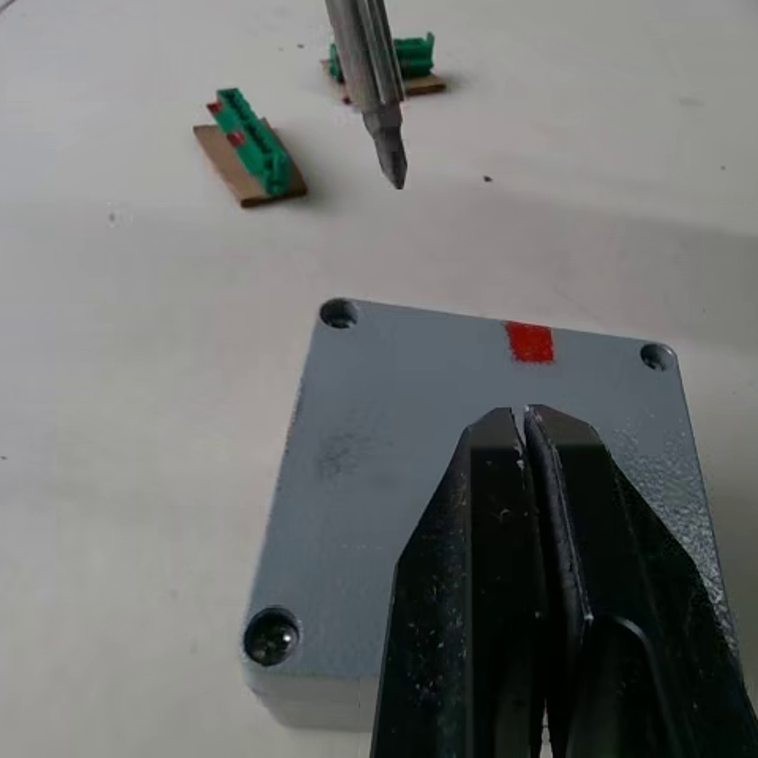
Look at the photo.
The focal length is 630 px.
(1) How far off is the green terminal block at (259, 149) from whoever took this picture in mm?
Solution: 213 mm
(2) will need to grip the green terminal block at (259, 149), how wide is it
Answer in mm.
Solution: 14 mm
